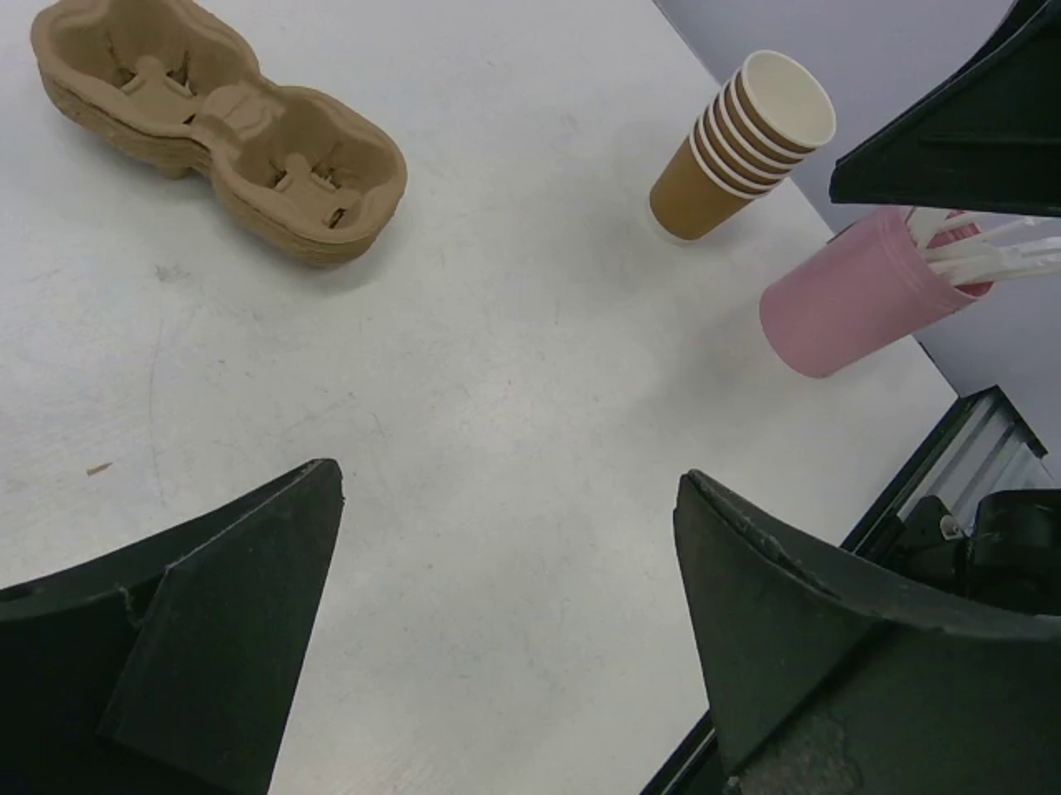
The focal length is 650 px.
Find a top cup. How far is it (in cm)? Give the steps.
Pixel: (786, 103)
Edge pixels: (745, 62), (826, 143)
Size in pixels = sqrt((826 - 745)^2 + (143 - 62)^2) = 115 px
Physical size ≈ 8.8 cm
Depth = focal length * physical size / size in pixels = 650 * 8.8 / 115 = 49.7 cm
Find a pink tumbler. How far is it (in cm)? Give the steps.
Pixel: (867, 290)
Edge pixels: (840, 235), (893, 340)
Size in pixels = sqrt((893 - 840)^2 + (340 - 235)^2) = 118 px
Physical size ≈ 9.9 cm
Depth = focal length * physical size / size in pixels = 650 * 9.9 / 118 = 54.5 cm
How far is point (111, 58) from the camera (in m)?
0.394
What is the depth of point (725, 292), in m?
0.609
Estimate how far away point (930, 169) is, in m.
0.243
